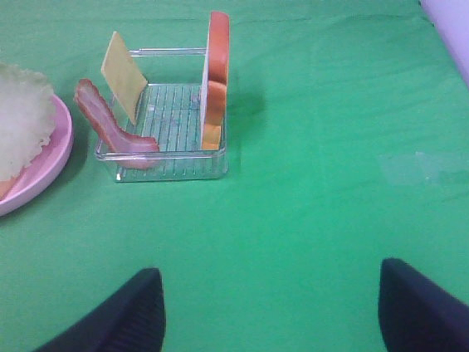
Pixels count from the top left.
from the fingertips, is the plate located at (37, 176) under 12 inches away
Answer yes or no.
No.

